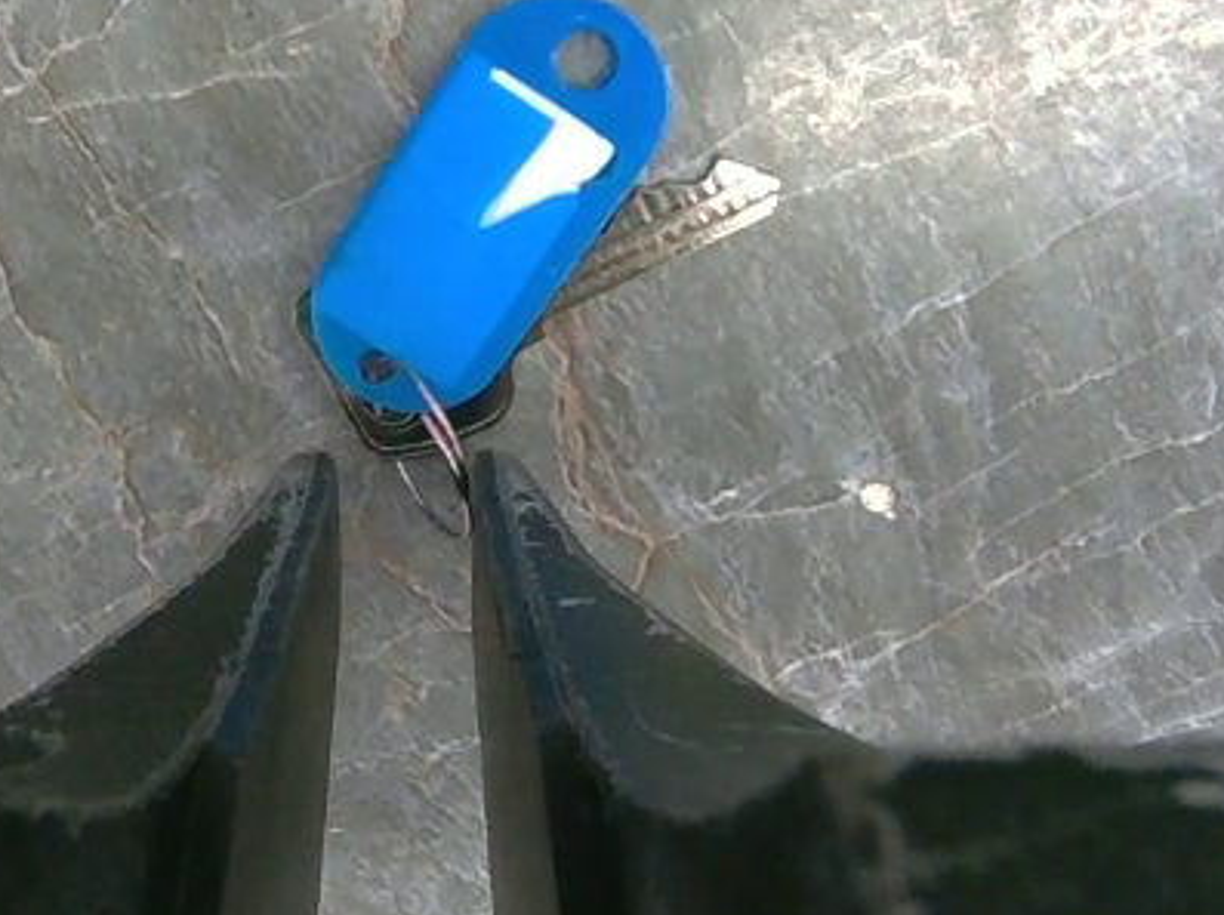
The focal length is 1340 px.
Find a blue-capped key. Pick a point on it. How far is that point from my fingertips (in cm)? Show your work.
Where the fingertips would meet: at (401, 482), depth ≈ 14.9 cm
Blue-capped key: at (528, 143), depth ≈ 13.1 cm
Forward = object depth − fingertip depth = 13.1 − 14.9 = -1.8 cm
Right of the fingertips ≈ 1.3 cm
Down from the fingertips ≈ -3.5 cm
Distance = √(forward² + right² + down²) = √((-1.8)² + 1.3² + (-3.5)²) = 4.1 cm
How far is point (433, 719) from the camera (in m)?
0.166
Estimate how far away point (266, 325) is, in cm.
14.9
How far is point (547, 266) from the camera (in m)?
0.134
